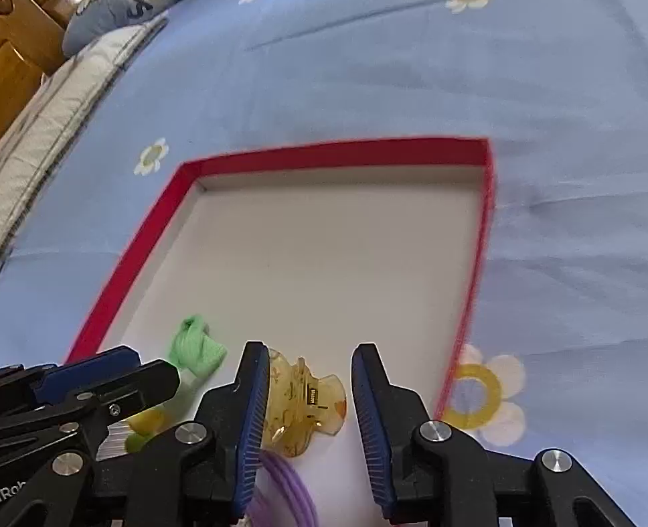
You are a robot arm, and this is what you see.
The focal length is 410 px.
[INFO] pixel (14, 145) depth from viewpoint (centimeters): 51
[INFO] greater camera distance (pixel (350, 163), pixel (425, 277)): pixel (350, 163)
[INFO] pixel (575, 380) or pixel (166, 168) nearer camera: pixel (575, 380)
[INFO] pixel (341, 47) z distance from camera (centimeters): 31
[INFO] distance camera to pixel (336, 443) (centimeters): 15
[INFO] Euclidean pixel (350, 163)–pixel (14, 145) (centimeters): 61
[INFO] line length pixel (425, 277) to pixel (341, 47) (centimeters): 23
